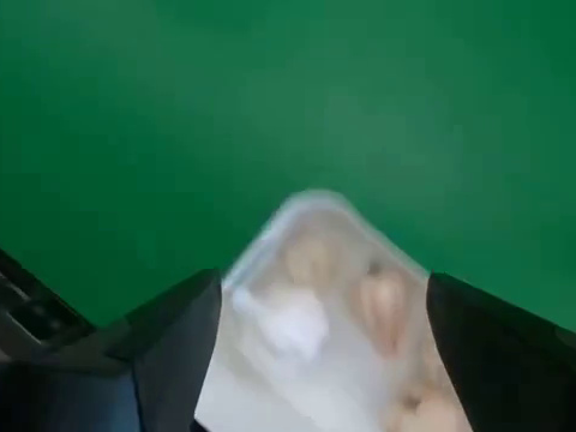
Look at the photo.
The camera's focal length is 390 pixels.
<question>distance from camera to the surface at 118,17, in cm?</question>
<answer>29.5 cm</answer>
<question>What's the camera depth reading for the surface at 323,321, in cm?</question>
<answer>27.4 cm</answer>
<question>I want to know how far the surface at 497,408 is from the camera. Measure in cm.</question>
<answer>7.6 cm</answer>
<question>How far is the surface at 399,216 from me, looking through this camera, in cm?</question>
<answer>26.7 cm</answer>
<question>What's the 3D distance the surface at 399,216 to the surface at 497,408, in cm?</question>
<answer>19.7 cm</answer>
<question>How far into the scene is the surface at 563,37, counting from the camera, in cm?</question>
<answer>24.7 cm</answer>
